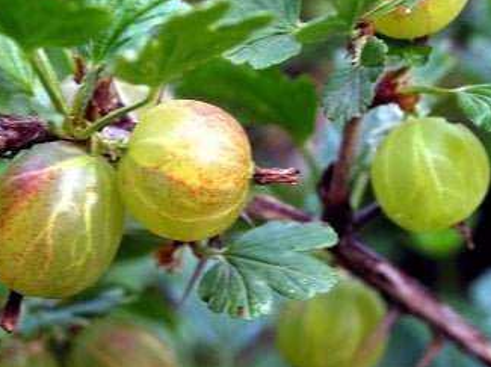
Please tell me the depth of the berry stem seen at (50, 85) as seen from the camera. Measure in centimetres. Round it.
Its depth is about 20 centimetres.
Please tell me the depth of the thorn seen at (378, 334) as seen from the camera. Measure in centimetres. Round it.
Its depth is about 26 centimetres.
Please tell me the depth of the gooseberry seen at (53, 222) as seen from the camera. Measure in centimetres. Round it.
Its depth is about 19 centimetres.
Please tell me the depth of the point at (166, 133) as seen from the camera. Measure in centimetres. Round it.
Its depth is about 19 centimetres.
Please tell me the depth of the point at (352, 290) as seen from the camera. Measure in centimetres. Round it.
Its depth is about 28 centimetres.
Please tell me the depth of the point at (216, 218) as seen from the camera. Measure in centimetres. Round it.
Its depth is about 19 centimetres.
